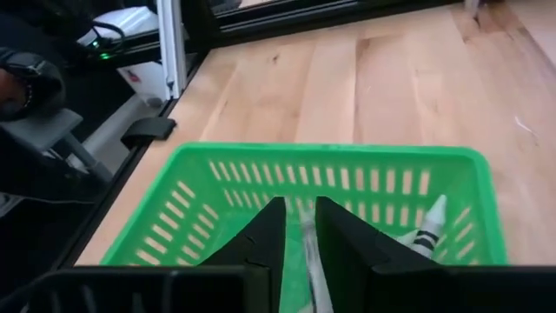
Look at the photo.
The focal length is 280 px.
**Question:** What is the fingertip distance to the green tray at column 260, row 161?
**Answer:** 5 cm

